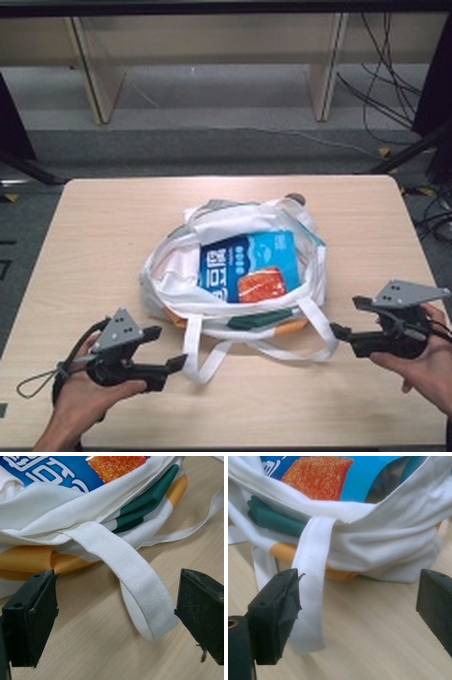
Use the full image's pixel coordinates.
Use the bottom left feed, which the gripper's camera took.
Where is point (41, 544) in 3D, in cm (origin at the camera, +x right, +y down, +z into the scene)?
(-4.8, -1.6, 13.6)

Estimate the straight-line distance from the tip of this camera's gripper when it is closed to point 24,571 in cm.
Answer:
7.6

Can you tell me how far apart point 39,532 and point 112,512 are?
0.071 m

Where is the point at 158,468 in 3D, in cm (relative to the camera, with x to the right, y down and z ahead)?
(4.8, -10.3, 21.3)

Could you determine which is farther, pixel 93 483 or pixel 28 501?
pixel 93 483

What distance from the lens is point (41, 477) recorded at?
193 mm

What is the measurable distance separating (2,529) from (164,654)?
0.162 m

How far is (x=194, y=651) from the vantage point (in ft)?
0.604

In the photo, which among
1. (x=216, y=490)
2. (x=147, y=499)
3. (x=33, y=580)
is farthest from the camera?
(x=216, y=490)

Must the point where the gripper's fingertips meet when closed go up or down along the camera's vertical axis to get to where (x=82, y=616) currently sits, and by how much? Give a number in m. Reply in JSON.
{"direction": "down", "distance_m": 0.038}

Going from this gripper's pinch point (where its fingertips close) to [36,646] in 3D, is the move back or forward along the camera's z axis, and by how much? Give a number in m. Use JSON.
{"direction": "back", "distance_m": 0.040}

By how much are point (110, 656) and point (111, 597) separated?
5.6cm

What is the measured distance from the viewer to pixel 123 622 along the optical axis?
0.190 metres

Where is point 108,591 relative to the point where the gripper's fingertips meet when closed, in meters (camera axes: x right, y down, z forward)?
(-0.007, 0.017, 0.093)

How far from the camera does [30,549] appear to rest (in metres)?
0.141

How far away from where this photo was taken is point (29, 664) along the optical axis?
2.76 inches

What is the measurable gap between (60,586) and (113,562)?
0.300ft

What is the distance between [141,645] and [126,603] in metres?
0.041

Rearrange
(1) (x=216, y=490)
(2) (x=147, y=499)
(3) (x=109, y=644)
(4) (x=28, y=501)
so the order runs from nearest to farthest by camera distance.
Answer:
(4) (x=28, y=501) → (3) (x=109, y=644) → (2) (x=147, y=499) → (1) (x=216, y=490)

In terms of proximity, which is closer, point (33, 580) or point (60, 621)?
point (33, 580)

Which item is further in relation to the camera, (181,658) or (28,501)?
(181,658)

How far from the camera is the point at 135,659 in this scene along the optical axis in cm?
17.1

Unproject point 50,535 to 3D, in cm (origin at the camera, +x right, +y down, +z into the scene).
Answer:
(-4.5, -2.4, 14.6)

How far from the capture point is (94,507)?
165mm

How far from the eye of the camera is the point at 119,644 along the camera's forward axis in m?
0.176

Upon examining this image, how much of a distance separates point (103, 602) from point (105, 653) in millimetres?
48

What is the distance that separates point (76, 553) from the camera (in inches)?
6.28
